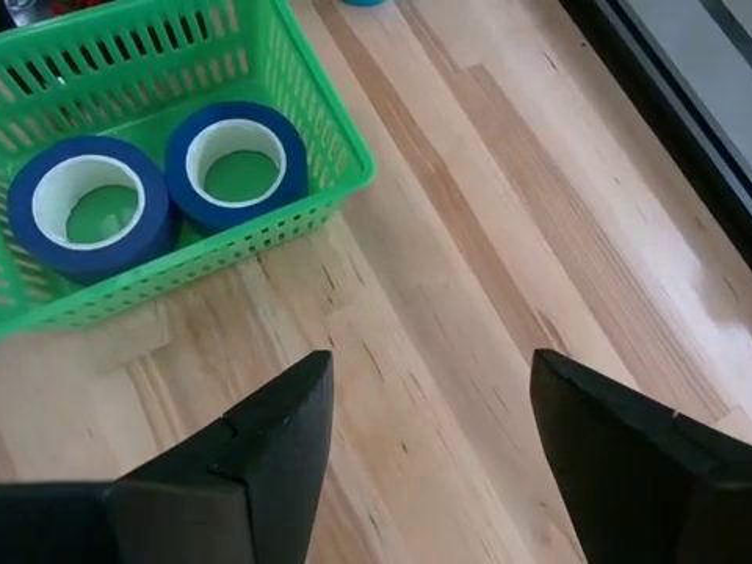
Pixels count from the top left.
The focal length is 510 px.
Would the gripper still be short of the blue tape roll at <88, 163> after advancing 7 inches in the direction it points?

no

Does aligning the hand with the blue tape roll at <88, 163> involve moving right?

no

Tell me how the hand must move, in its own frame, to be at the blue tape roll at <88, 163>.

left 5.5 inches, up 1.1 inches, forward 4.8 inches

